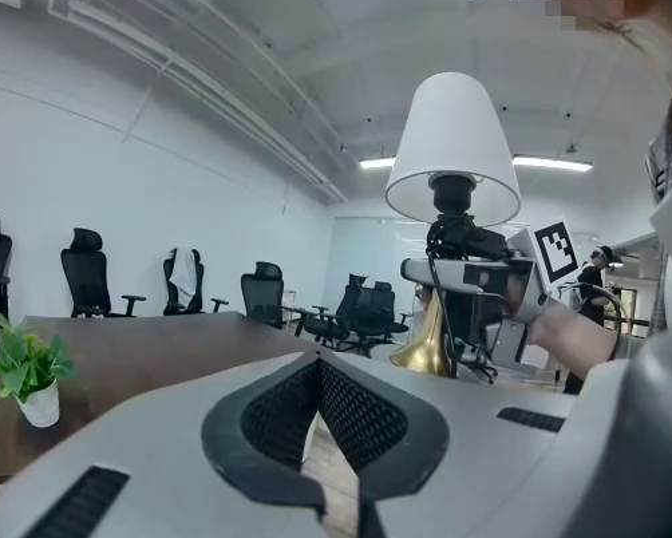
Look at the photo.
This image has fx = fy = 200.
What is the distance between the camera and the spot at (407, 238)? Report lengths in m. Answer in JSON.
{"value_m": 3.686}
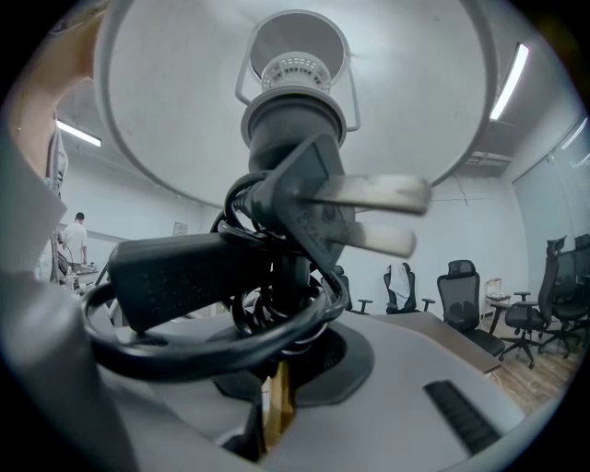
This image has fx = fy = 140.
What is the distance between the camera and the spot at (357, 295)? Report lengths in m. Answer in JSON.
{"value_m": 2.035}
